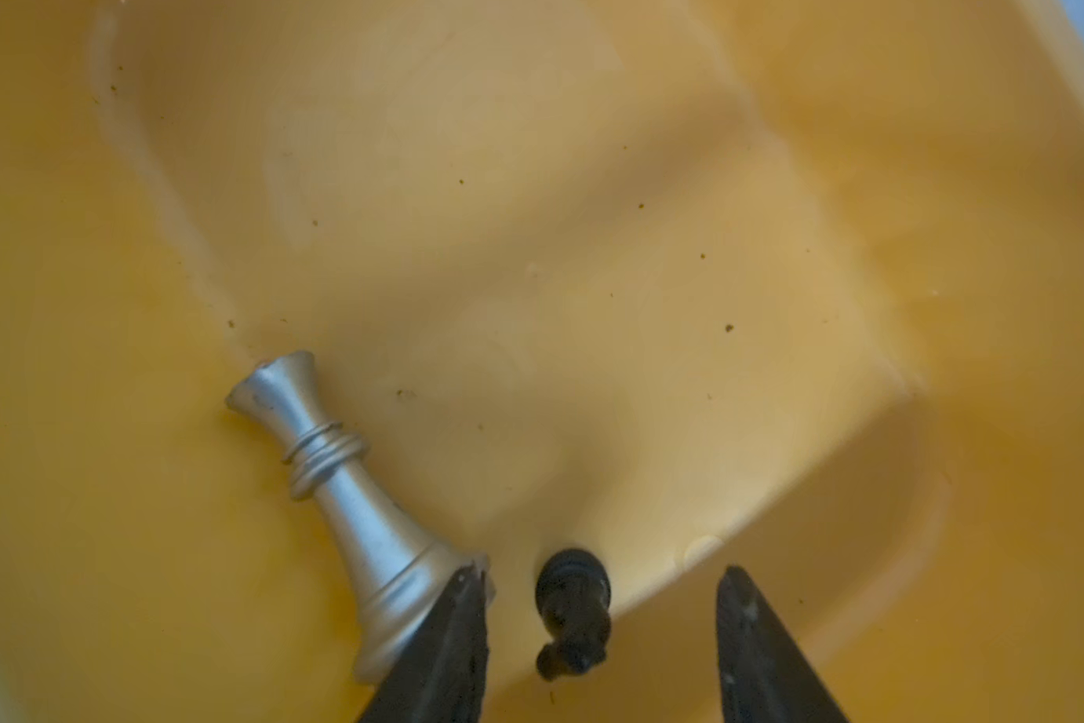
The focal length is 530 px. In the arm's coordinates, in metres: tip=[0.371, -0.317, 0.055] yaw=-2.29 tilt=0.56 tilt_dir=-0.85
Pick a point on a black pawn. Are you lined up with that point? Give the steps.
Black pawn: pixel (572, 614)
Where the gripper would land: (573, 532)
Offset right in the image ≈ -0.001 m
Offset up in the image ≈ -0.011 m
Image right, in the arm's axes = (cos(yaw), sin(yaw)) = (cos(-2.29), sin(-2.29)) = (-0.659, -0.752)
Image up, in the arm's axes = (-sin(yaw), cos(yaw)) = (0.752, -0.659)
Move = offset right * image right + offset up * image up = -0.001 * (-0.659, -0.752) + (-0.011) * (0.752, -0.659) = (-0.008, 0.008) m
Target = tip + move = (0.371, -0.317) + (-0.008, 0.008) = (0.363, -0.309) m
Length of the move = sqrt((-0.008)^2 + 0.008^2) = 0.011 m
Lined up (within 0.02 m)? 0.011 < 0.02, so yes
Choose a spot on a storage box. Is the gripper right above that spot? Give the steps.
Storage box: pixel (703, 63)
Where the gripper would land: (573, 532)
Offset right in the image ≈ 0.032 m
Offset up in the image ≈ 0.104 m
Image right, in the arm's axes = (cos(yaw), sin(yaw)) = (cos(-2.29), sin(-2.29)) = (-0.659, -0.752)
Image up, in the arm's axes = (-sin(yaw), cos(yaw)) = (0.752, -0.659)
Move = offset right * image right + offset up * image up = 0.032 * (-0.659, -0.752) + 0.104 * (0.752, -0.659) = (0.057, -0.093) m
Target = tip + move = (0.371, -0.317) + (0.057, -0.093) = (0.428, -0.410) m
Length of the move = sqrt(0.057^2 + (-0.093)^2) = 0.109 m
Lined up (within 0.02 m)? 0.109 >= 0.02, so no
